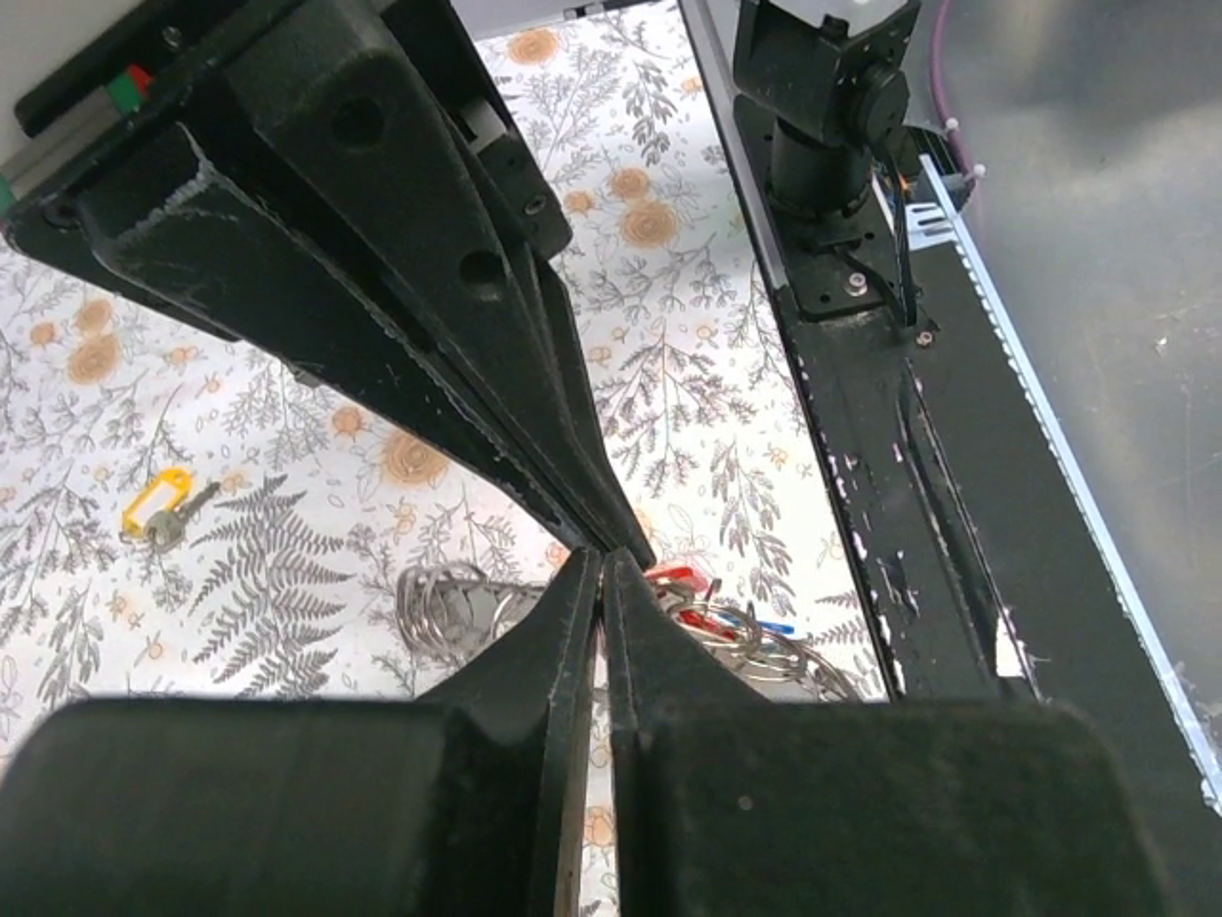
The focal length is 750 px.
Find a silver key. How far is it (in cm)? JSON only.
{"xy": [167, 526], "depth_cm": 45.9}
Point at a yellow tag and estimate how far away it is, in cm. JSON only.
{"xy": [167, 488], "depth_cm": 46.8}
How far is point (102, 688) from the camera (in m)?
0.423
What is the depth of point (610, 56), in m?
0.586
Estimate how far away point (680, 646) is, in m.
0.095
